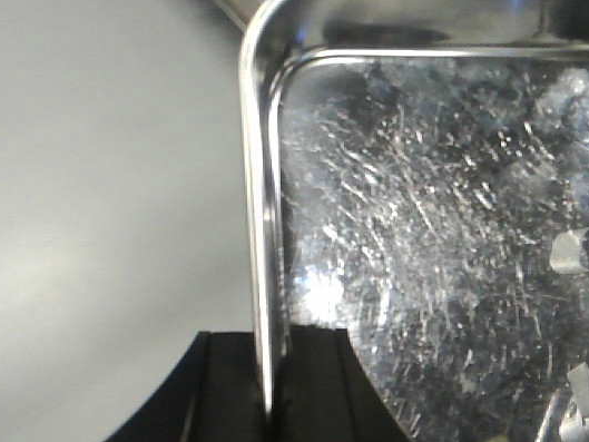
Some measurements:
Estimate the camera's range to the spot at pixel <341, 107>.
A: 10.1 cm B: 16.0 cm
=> B: 16.0 cm
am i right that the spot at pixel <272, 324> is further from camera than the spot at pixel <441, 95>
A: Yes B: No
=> B: No
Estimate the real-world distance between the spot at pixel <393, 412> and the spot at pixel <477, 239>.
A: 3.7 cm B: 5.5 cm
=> B: 5.5 cm
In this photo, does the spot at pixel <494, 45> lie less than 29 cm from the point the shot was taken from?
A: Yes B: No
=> A: Yes
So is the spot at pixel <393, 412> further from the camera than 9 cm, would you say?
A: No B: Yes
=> B: Yes
